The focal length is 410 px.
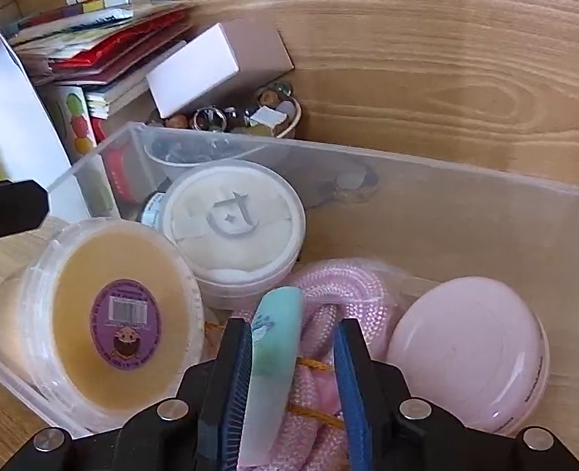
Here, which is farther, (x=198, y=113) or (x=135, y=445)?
(x=198, y=113)

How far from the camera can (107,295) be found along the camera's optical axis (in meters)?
0.12

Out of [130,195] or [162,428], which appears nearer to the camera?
[162,428]

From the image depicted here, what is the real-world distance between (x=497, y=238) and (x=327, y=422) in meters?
0.12

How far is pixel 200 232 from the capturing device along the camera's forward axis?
0.17 metres

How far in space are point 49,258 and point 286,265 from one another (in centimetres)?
9.5

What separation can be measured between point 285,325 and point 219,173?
3.18 inches

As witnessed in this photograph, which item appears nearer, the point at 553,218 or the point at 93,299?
the point at 93,299

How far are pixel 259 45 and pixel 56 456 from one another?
0.819 ft

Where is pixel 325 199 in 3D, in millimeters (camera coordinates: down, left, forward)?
(-19, -19, 208)

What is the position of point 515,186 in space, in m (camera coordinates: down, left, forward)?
(-0.021, -0.098, 0.156)

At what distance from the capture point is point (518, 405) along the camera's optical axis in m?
0.11

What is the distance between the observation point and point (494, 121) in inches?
9.85

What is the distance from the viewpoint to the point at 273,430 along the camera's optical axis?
0.12 metres

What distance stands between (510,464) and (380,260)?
16.2 centimetres

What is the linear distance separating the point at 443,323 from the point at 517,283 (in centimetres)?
8.2

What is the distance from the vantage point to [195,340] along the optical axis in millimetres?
143

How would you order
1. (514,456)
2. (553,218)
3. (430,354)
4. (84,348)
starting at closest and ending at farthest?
(514,456)
(84,348)
(430,354)
(553,218)

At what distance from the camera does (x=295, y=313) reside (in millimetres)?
149

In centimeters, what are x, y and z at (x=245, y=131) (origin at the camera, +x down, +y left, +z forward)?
(-6.5, 2.8, 24.9)

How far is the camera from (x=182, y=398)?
0.283ft

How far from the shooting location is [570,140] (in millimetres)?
232

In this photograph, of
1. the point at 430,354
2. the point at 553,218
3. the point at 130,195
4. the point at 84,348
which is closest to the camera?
the point at 84,348
